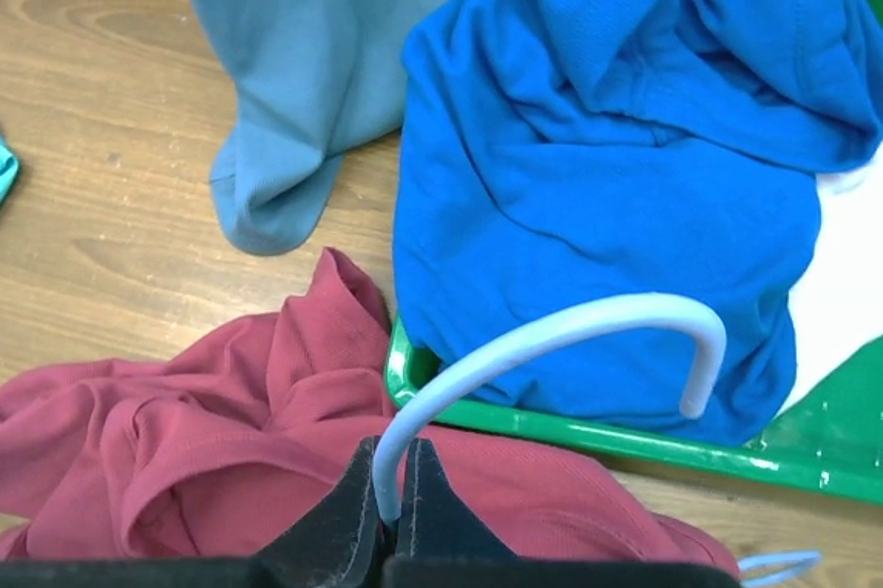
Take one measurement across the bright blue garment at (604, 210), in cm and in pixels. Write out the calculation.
Actual span ≈ 20.3 cm
Edge pixels: (399, 198), (818, 223)
Span in pixels = sqrt((818 - 399)^2 + (223 - 198)^2) = 420 px
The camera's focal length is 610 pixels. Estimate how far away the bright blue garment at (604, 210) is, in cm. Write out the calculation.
Depth = focal length * actual span / span in pixels = 610 * 20.3 / 420 = 29.5 cm
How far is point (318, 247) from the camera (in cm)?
35.2
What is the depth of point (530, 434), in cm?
26.2
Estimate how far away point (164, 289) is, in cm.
35.9
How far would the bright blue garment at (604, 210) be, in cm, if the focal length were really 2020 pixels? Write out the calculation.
Depth = focal length * actual span / span in pixels = 2020 * 20.3 / 420 = 97.6 cm
